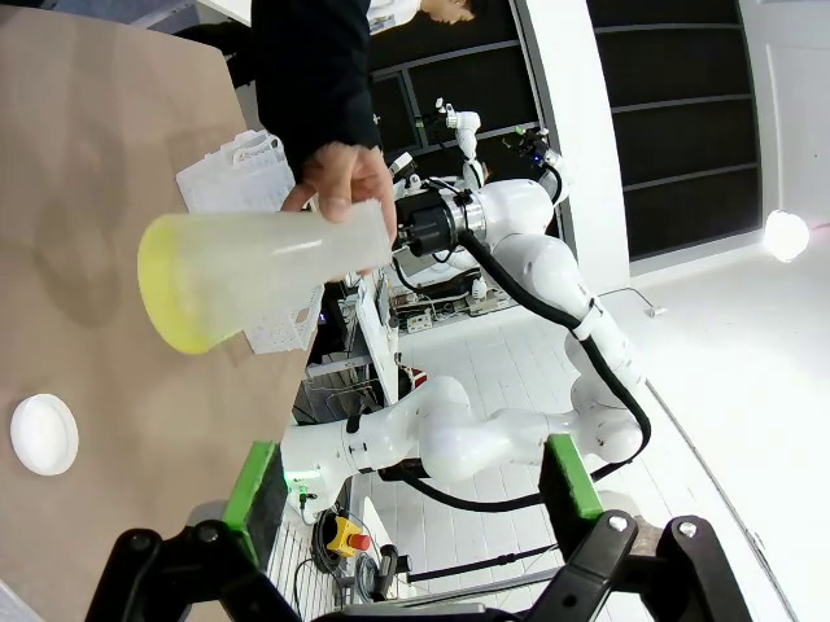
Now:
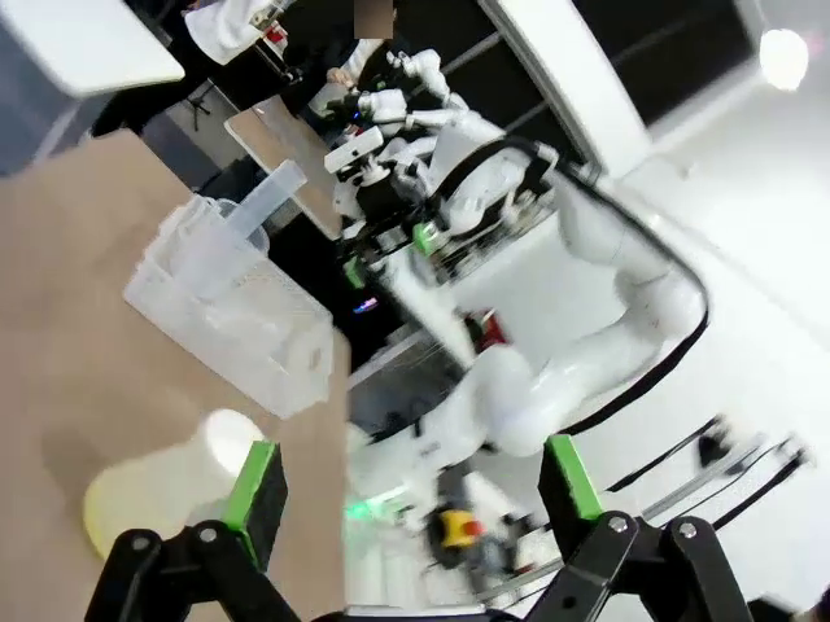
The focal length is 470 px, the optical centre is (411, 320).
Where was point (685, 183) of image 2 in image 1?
[650, 321]
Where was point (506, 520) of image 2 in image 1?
[387, 550]
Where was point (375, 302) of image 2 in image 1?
[326, 318]
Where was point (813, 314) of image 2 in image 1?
[727, 475]
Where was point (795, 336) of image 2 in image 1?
[703, 489]
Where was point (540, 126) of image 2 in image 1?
hidden
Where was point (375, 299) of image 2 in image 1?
[327, 316]
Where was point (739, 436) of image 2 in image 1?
hidden
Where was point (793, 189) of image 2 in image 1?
[746, 360]
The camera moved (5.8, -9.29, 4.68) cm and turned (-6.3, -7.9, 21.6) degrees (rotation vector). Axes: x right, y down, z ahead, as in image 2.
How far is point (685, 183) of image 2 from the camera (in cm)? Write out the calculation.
Match in image 1: (650, 321)
Lens distortion: too large to triangulate
Estimated depth ~ 363.0 cm
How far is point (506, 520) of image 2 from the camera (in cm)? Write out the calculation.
Match in image 1: (387, 550)
Lens distortion: too large to triangulate
Estimated depth ~ 111.7 cm
